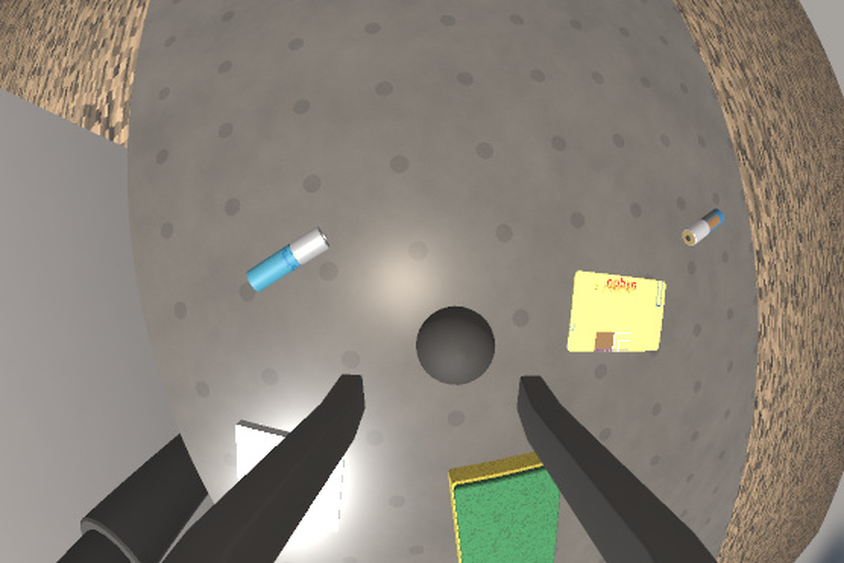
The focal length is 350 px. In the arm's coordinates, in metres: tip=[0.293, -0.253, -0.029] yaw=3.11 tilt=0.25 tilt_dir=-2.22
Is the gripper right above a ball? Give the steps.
Ball: pixel (456, 345)
Going straight down, the gripper lands at: (430, 369)
Error right in the image ≈ 0.012 m
Error up in the image ≈ 0.014 m
Image right, in the arm's axes = (cos(yaw), sin(yaw)) = (cos(3.11), sin(3.11)) = (-1.000, 0.032)
Image up, in the arm's axes = (-sin(yaw), cos(yaw)) = (-0.032, -1.000)
Move = error right · image right + error up · image up = 0.012 · (-1.000, 0.032) + 0.014 · (-0.032, -1.000) = (-0.012, -0.014) m
Goal = tip + move = (0.293, -0.253) + (-0.012, -0.014) = (0.281, -0.267) m
Length of the move = √((-0.012)² + (-0.014)²) = 0.018 m
Lined up (within 0.02 m)? 0.018 < 0.02, so yes
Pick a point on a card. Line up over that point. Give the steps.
Card: pixel (615, 313)
Going straight down, the gripper lands at: (430, 369)
Error right in the image ≈ 0.133 m
Error up in the image ≈ 0.021 m
Image right, in the arm's axes = (cos(yaw), sin(yaw)) = (cos(3.11), sin(3.11)) = (-1.000, 0.032)
Image up, in the arm's axes = (-sin(yaw), cos(yaw)) = (-0.032, -1.000)
Move = error right · image right + error up · image up = 0.133 · (-1.000, 0.032) + 0.021 · (-0.032, -1.000) = (-0.134, -0.017) m
Goal = tip + move = (0.293, -0.253) + (-0.134, -0.017) = (0.159, -0.270) m
Length of the move = √((-0.134)² + (-0.017)²) = 0.135 m
Lined up to begin with (within 0.02 m)? 0.135 ≥ 0.02, so no
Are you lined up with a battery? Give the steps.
Battery: pixel (287, 258)
Going straight down, the gripper lands at: (430, 369)
Error right in the image ≈ -0.078 m
Error up in the image ≈ 0.057 m
Image right, in the arm's axes = (cos(yaw), sin(yaw)) = (cos(3.11), sin(3.11)) = (-1.000, 0.032)
Image up, in the arm's axes = (-sin(yaw), cos(yaw)) = (-0.032, -1.000)
Move = error right · image right + error up · image up = -0.078 · (-1.000, 0.032) + 0.057 · (-0.032, -1.000) = (0.076, -0.059) m
Goal = tip + move = (0.293, -0.253) + (0.076, -0.059) = (0.369, -0.312) m
Length of the move = √(0.076² + (-0.059)²) = 0.096 m
Lined up (within 0.02 m)? 0.096 ≥ 0.02, so no
